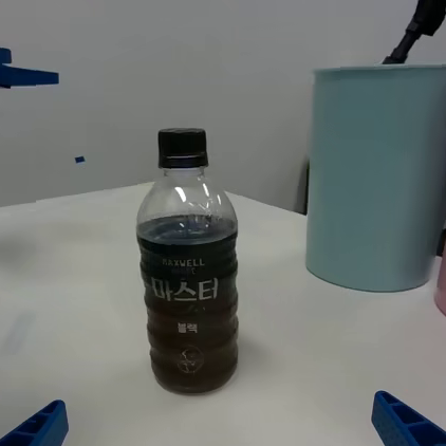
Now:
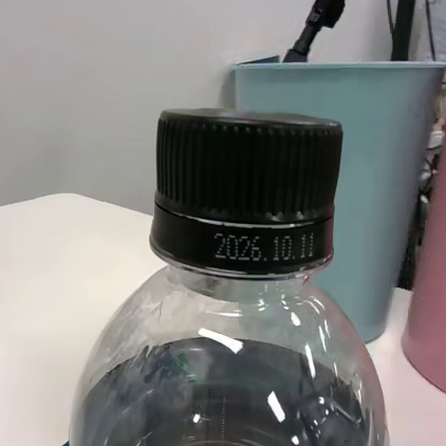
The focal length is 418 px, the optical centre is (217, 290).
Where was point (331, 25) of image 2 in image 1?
[430, 33]
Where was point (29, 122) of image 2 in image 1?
[153, 122]
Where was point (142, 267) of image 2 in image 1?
hidden
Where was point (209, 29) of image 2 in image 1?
[320, 39]
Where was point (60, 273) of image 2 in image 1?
hidden
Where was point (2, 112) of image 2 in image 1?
[133, 114]
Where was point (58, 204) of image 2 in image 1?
hidden
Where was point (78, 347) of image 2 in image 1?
hidden
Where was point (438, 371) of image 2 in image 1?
out of view
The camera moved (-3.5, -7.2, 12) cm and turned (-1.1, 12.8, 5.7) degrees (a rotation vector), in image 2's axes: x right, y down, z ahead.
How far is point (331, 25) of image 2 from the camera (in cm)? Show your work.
Same point in image 1: (430, 33)
Lens distortion: too large to triangulate
Depth by eye ≈ 87.1 cm
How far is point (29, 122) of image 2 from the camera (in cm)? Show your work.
Same point in image 1: (153, 122)
Lens distortion: small
Corrected for the turn = (153, 122) rotated by (1.1, -12.8, -5.7) degrees = (33, 113)
Disparity in y = 113 - 122 = -9 px, too small to triangulate
Depth by eye ≈ 124.4 cm
